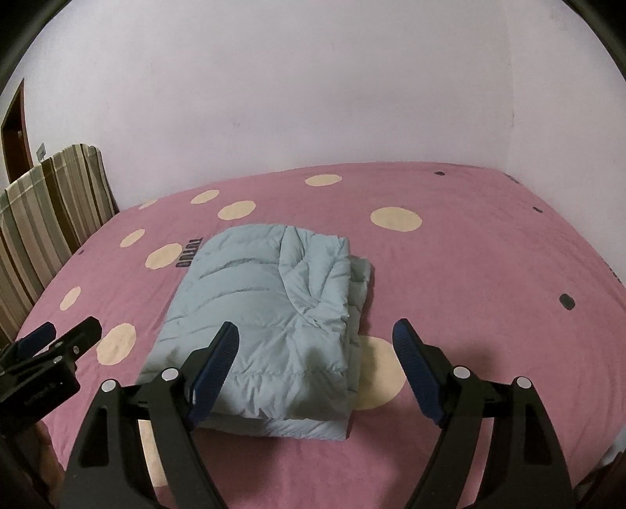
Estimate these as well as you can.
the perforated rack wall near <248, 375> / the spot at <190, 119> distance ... perforated rack wall not found
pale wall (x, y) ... <313, 98>
